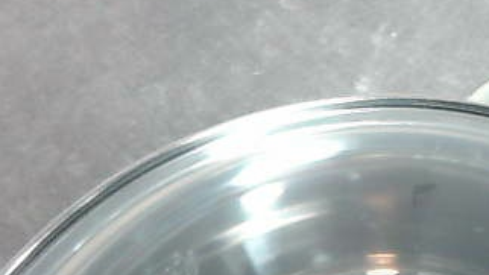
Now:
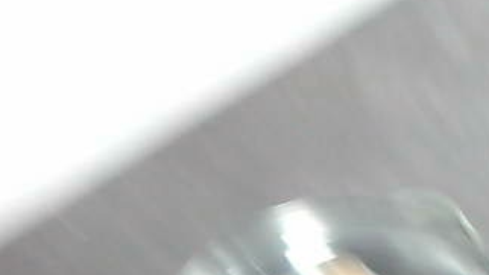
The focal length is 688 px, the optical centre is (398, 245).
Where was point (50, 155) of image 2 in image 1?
out of view
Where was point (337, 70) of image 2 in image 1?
out of view
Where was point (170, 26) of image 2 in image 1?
out of view
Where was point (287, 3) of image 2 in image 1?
out of view
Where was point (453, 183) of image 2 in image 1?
out of view
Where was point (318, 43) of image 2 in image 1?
out of view
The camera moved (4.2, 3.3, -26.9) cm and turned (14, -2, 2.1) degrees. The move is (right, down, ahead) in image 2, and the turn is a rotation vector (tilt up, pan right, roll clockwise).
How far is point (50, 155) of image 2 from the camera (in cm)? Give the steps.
Same point in image 1: out of view, so can't triangulate
Estimated depth ≈ 73.1 cm
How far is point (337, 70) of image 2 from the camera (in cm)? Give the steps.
Same point in image 1: out of view, so can't triangulate
Estimated depth ≈ 86.1 cm
